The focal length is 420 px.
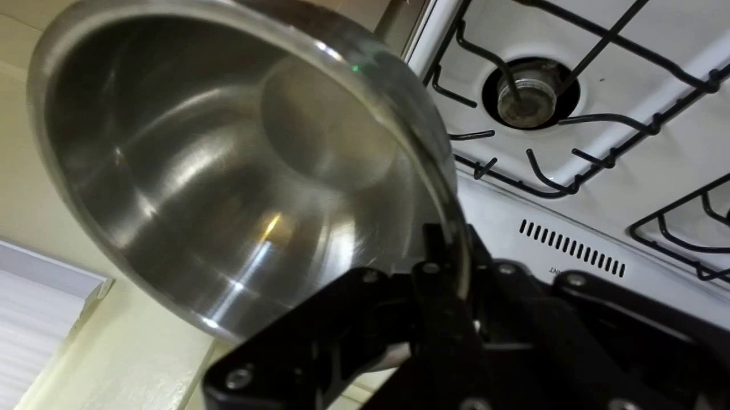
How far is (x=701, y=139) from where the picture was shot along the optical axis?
0.41 metres

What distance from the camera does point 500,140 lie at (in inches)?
19.52

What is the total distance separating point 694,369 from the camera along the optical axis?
9.4 centimetres

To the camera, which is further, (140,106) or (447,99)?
(447,99)

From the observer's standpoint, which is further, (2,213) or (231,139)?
(2,213)

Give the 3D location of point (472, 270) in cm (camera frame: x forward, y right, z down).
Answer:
(13.8, 3.4, 2.1)

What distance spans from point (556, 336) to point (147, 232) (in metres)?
0.17

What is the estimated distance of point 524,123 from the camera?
46.1cm

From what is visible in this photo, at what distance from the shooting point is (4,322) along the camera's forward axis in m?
0.52

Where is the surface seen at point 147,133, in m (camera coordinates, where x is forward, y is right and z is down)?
(0.179, -0.095, -0.031)

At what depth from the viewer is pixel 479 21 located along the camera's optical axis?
1.294ft

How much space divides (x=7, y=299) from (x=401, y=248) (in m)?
0.59

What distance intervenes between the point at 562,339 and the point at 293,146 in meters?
0.15

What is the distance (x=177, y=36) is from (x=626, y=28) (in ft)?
1.26

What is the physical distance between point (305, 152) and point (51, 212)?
0.60m

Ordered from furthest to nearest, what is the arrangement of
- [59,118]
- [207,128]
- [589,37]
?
[589,37]
[207,128]
[59,118]

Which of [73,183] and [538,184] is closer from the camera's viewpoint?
[73,183]

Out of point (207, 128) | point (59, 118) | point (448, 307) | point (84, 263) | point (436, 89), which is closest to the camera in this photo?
point (448, 307)

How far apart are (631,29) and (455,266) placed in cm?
35.7

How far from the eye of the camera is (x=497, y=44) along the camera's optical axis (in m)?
0.41

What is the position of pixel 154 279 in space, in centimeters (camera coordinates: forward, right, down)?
(18.7, -9.5, 3.2)

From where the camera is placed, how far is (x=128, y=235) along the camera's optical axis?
0.596 feet

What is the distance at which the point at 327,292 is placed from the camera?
0.11m
